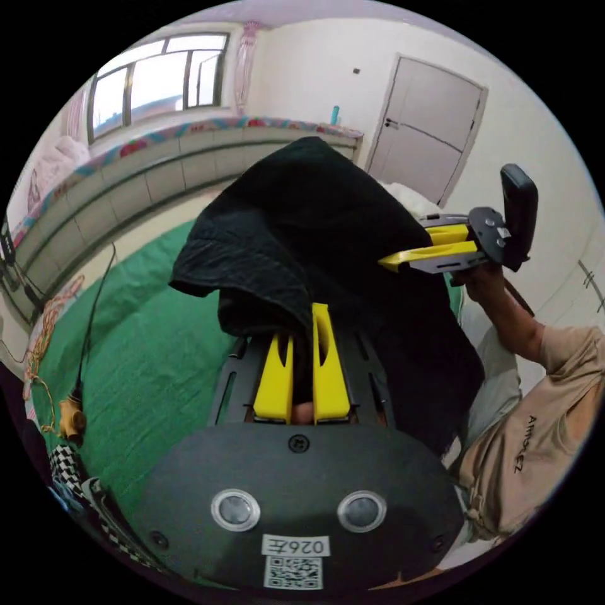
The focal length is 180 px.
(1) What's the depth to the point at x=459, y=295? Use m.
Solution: 0.440
